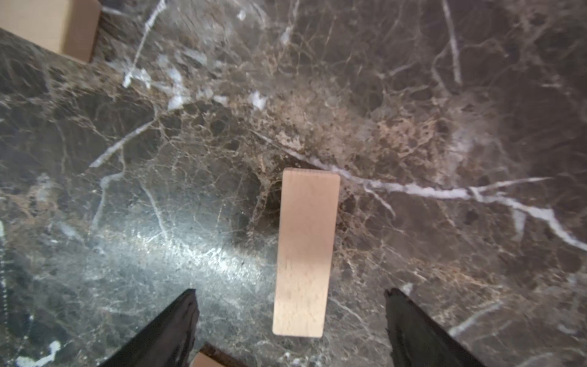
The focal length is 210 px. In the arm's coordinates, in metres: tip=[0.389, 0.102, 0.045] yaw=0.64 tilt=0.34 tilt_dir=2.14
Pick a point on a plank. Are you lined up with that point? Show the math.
Plank: at (310, 187)
Spot straight below the gripper: (291, 279)
Offset right in the picture ~ 0.009 m
Offset up in the picture ~ 0.048 m
Picture right, in the arm's axes = (cos(yaw), sin(yaw)) = (cos(0.64), sin(0.64)) = (0.802, 0.597)
Picture up, in the arm's axes = (-sin(yaw), cos(yaw)) = (-0.597, 0.802)
Move = offset right * picture right + offset up * picture up = 0.009 * (0.802, 0.597) + 0.048 * (-0.597, 0.802) = (-0.021, 0.044) m
Target = tip + move = (0.389, 0.102) + (-0.021, 0.044) = (0.368, 0.146) m
Distance to move = sqrt((-0.021)**2 + 0.044**2) = 0.049 m
Lined up (within 0.02 m)? 0.049 >= 0.02, so no
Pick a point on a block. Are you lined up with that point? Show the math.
Block: at (58, 24)
Spot straight below the gripper: (291, 279)
Offset right in the picture ~ -0.104 m
Offset up in the picture ~ 0.115 m
Picture right, in the arm's axes = (cos(yaw), sin(yaw)) = (cos(0.64), sin(0.64)) = (0.802, 0.597)
Picture up, in the arm's axes = (-sin(yaw), cos(yaw)) = (-0.597, 0.802)
Move = offset right * picture right + offset up * picture up = -0.104 * (0.802, 0.597) + 0.115 * (-0.597, 0.802) = (-0.152, 0.030) m
Target = tip + move = (0.389, 0.102) + (-0.152, 0.030) = (0.237, 0.132) m
Distance to move = sqrt((-0.152)**2 + 0.030**2) = 0.155 m
Lined up (within 0.02 m)? 0.155 >= 0.02, so no
